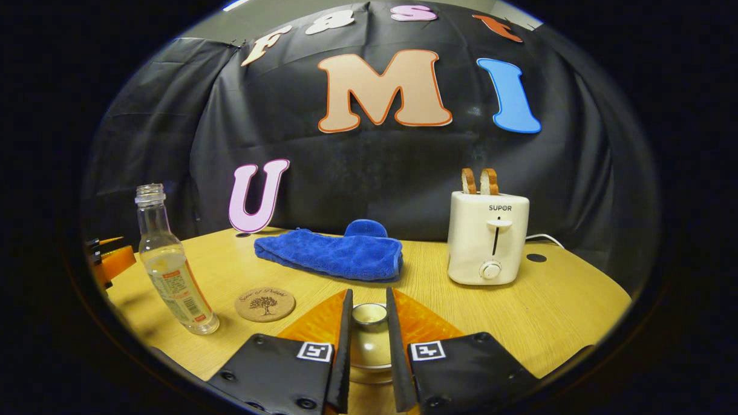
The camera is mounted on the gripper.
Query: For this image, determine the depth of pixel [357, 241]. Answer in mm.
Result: around 424 millimetres
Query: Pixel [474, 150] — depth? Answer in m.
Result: around 0.478 metres
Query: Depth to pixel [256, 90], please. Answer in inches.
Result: around 23.5 inches
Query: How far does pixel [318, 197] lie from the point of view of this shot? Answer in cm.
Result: around 62.2 centimetres
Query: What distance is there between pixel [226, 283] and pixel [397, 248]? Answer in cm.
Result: around 35.3 centimetres
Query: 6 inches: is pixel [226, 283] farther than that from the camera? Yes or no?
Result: yes
